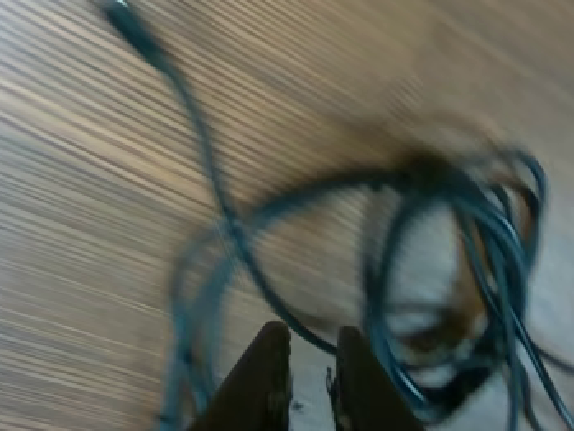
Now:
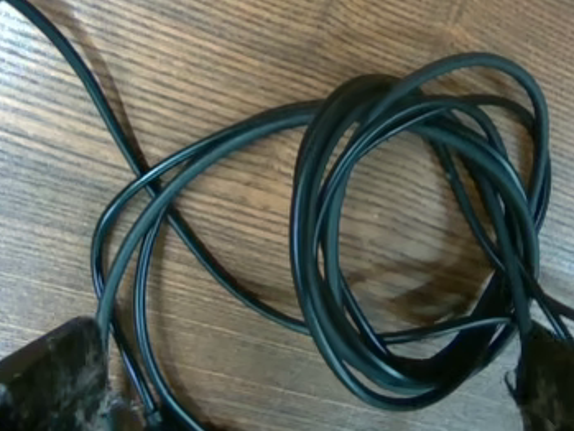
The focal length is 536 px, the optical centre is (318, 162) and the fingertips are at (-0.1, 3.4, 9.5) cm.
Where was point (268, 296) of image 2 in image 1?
[310, 323]
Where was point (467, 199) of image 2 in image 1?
[477, 258]
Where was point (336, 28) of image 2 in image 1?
[397, 110]
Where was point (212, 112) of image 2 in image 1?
[288, 166]
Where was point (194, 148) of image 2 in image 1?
[275, 197]
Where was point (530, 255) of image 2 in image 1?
[523, 307]
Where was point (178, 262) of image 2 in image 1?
[243, 290]
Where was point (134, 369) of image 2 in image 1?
[196, 380]
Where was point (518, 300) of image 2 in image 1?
[511, 342]
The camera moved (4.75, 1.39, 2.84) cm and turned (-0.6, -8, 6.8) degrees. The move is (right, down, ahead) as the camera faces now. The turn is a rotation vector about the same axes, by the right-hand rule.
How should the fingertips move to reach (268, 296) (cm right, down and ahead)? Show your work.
Same point in image 1: (310, 323)
Lens distortion: small
With the camera's turn undone = (310, 323) rotated by (0.6, 8, -6.8) degrees = (404, 314)
Parallax in x = 404 - 268 = 136 px
Pixels from centre = 404 - 318 = 86 px
Depth = (focal length * move right - pixels from centre * move ahead) / parallax = (536 * 4.75 - 86 * 2.84) / 136 = (2546 - 244.24) / 136 = 2301.76 / 136 = 16.9 cm
Right of the camera = (x - centre x) * depth / focal length = (268 - 318) * 16.9 / 536 = -1.6 cm
Down from the camera = (y - centre y) * depth / focal length = (296 - 162) * 16.9 / 536 = 4.2 cm
From the fingertips = (right, down, depth) - fingertips = (-1.6, 4.2, 16.9) - (-0.1, 3.4, 9.5) = (-1.5, 0.8, 7.4) cm
Between the fingers? no
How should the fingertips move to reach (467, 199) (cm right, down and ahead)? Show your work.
Same point in image 1: (477, 258)
Lens distortion: small
With the camera's turn undone = (477, 258) rotated by (0.6, 8, -6.8) degrees = (573, 232)
Parallax in x = 573 - 467 = 106 px
Pixels from centre = 573 - 318 = 255 px
Depth = (focal length * move right - pixels from centre * move ahead) / parallax = (536 * 4.75 - 255 * 2.84) / 106 = (2546 - 724.2) / 106 = 1821.8 / 106 = 17.2 cm
Right of the camera = (x - centre x) * depth / focal length = (467 - 318) * 17.2 / 536 = 4.8 cm
Down from the camera = (y - centre y) * depth / focal length = (199 - 162) * 17.2 / 536 = 1.2 cm
From the fingertips = (right, down, depth) - fingertips = (4.8, 1.2, 17.2) - (-0.1, 3.4, 9.5) = (4.9, -2.2, 7.7) cm
Between the fingers? no
